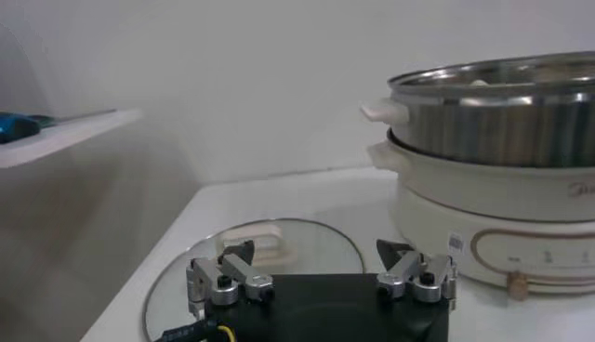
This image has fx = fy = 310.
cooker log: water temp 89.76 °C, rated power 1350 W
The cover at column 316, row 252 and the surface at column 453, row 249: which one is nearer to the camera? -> The surface at column 453, row 249.
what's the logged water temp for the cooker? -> 89.76 °C
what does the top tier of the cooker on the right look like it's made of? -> shiny metal, likely stainless steel
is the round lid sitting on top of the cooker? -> no, it's on the table
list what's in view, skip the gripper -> electric cooker with steamer tier, lid, white table, white shelf, dark blue object on shelf, wall
